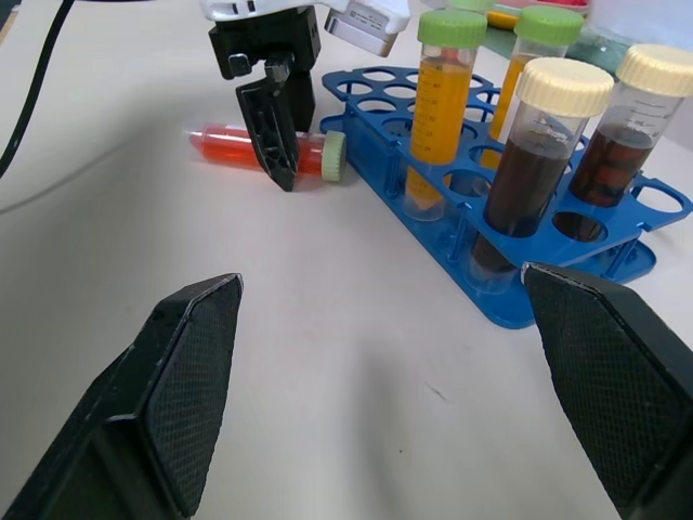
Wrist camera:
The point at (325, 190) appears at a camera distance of 297 mm.
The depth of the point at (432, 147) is 243 mm.
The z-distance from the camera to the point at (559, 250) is 201 mm.
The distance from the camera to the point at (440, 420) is 176 mm.
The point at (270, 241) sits 254 mm from the camera.
